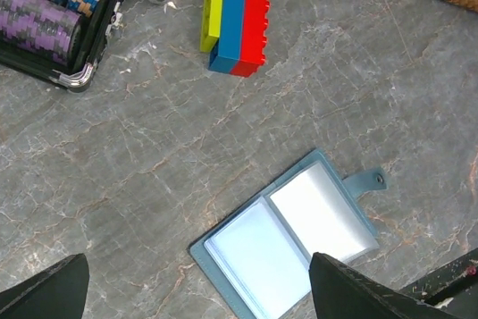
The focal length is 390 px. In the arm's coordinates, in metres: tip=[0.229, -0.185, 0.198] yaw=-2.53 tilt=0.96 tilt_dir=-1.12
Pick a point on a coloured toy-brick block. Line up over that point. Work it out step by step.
Coloured toy-brick block: at (251, 62)
Going straight down, the gripper lands at: (152, 251)
Offset right in the picture ≈ 0.078 m
Offset up in the picture ≈ 0.159 m
Picture right, in the arm's axes = (cos(yaw), sin(yaw)) = (cos(-2.53), sin(-2.53)) = (-0.819, -0.574)
Picture up, in the arm's axes = (-sin(yaw), cos(yaw)) = (0.574, -0.819)
Move = offset right × picture right + offset up × picture up = 0.078 × (-0.819, -0.574) + 0.159 × (0.574, -0.819) = (0.027, -0.175) m
Goal = tip + move = (0.229, -0.185) + (0.027, -0.175) = (0.256, -0.360) m
Distance to move = √(0.027² + (-0.175)²) = 0.177 m
Lined up before moving (within 0.02 m)? 0.177 ≥ 0.02, so no
